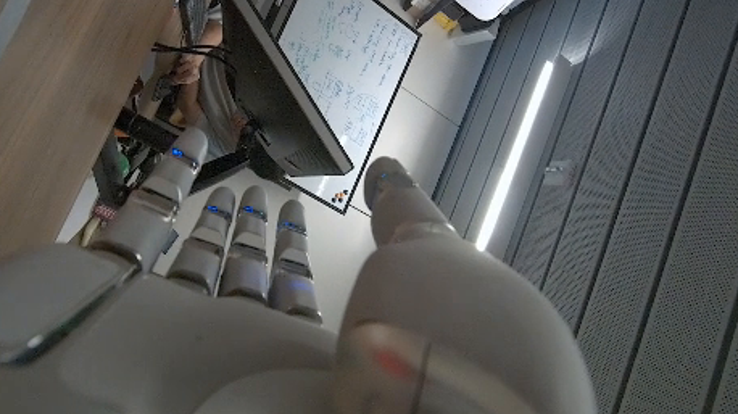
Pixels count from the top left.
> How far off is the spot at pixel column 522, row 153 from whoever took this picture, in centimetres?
199 centimetres.
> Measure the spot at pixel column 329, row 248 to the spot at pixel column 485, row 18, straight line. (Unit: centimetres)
160 centimetres.
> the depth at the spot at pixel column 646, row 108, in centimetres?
165 centimetres.
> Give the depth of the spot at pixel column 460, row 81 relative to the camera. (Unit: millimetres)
2830 millimetres.
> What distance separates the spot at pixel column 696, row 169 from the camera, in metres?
1.39 metres.
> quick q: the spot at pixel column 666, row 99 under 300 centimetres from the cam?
Yes.
